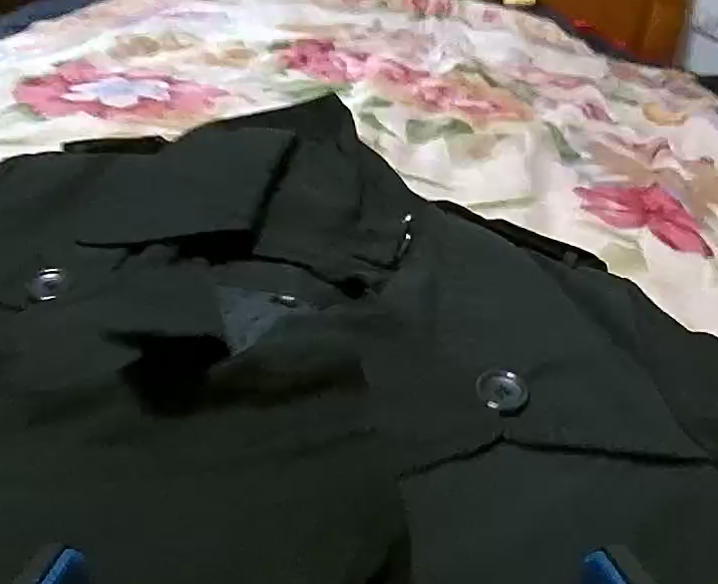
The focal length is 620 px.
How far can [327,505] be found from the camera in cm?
19.4

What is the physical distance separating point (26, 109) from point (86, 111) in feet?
0.200

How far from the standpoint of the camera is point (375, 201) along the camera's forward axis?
0.394 meters

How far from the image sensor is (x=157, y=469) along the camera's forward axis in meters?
0.197

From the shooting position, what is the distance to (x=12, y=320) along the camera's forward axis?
0.250 metres

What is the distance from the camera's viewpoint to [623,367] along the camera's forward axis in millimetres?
287

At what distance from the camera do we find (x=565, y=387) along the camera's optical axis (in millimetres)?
273

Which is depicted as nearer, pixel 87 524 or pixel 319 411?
pixel 87 524

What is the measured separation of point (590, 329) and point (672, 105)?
86.6cm

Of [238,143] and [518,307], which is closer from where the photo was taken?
[518,307]

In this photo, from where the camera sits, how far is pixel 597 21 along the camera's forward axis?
1438 mm

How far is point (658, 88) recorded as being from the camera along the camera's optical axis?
110.3 cm

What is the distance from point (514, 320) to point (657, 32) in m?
1.505

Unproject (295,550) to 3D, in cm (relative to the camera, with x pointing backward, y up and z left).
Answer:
(-17.8, -7.8, 1.9)

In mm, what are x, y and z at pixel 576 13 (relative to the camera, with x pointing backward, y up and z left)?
(-1437, 731, -554)

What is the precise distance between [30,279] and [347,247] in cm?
17.1

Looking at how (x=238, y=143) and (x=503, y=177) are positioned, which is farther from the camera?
(x=503, y=177)
